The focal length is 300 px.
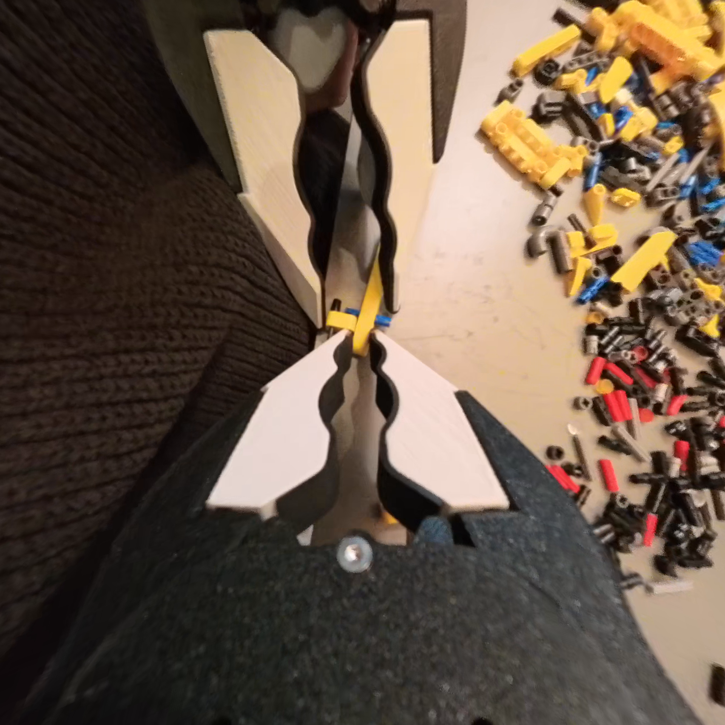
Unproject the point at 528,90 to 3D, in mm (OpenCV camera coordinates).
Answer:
(107, -175, 196)

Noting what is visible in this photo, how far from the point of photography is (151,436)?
0.273ft

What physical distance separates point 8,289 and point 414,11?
137mm

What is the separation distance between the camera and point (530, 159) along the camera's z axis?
0.589ft

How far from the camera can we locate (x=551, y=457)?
0.517 ft

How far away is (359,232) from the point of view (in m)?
0.167

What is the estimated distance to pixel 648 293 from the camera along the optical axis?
18.2 cm

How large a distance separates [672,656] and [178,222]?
0.290 meters

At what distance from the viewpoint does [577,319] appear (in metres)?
0.175

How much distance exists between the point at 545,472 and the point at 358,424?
0.092 m

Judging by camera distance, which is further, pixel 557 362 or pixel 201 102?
pixel 557 362

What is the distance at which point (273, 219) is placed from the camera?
0.113 metres

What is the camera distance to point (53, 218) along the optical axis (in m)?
0.072

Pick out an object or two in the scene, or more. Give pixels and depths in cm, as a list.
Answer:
- beam [370,290]: 15.3 cm
- connector [338,320]: 15.0 cm

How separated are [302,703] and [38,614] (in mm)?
70

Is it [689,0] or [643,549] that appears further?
[689,0]

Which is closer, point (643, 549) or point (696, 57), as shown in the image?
point (643, 549)

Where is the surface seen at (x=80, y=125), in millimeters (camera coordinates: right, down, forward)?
(-71, -60, 76)
